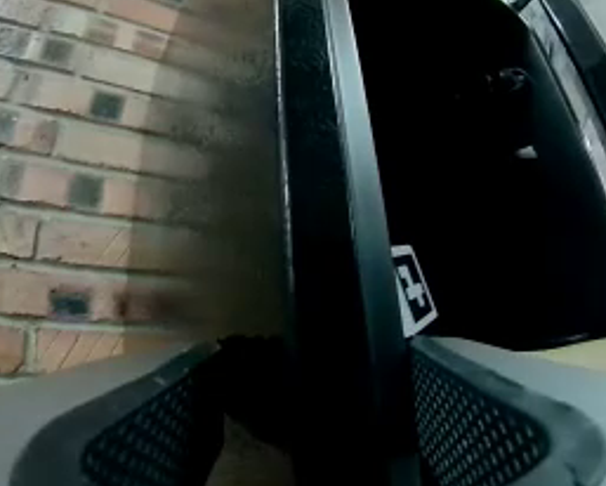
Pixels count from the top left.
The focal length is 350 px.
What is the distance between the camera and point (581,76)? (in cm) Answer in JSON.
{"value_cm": 28.5}
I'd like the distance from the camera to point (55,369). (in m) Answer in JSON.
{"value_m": 0.334}
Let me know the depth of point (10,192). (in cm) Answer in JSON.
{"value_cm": 32.9}
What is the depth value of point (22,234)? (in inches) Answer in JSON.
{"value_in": 13.1}
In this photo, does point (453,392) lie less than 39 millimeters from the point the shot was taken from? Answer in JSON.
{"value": false}
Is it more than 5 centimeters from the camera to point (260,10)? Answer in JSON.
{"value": true}
